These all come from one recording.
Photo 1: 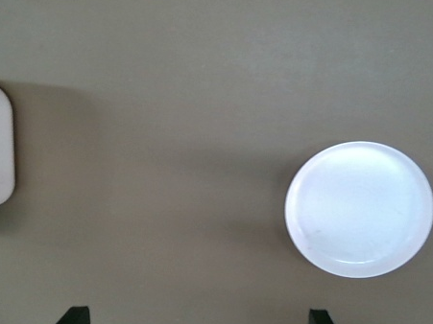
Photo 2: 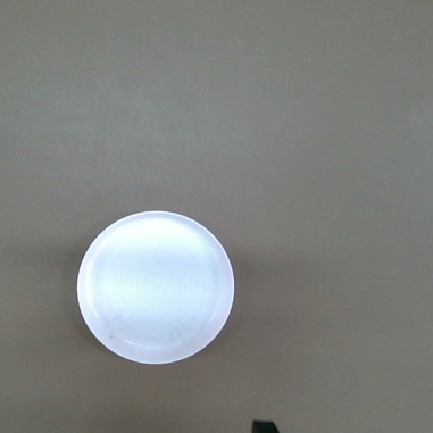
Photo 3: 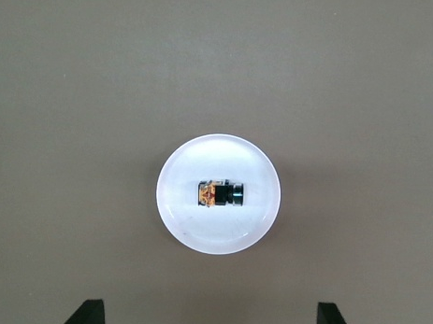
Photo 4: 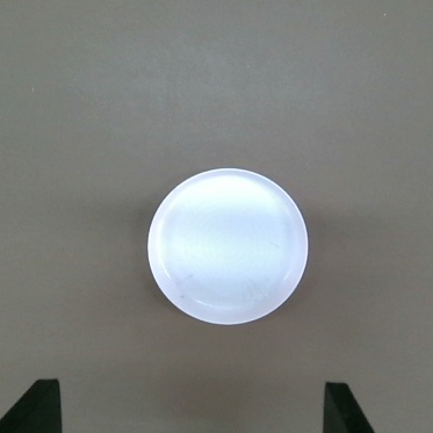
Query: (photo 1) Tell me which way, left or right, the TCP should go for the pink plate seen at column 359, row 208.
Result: Right
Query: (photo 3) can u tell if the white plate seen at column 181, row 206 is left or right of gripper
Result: Left
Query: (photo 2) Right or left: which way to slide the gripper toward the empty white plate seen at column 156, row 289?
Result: Right
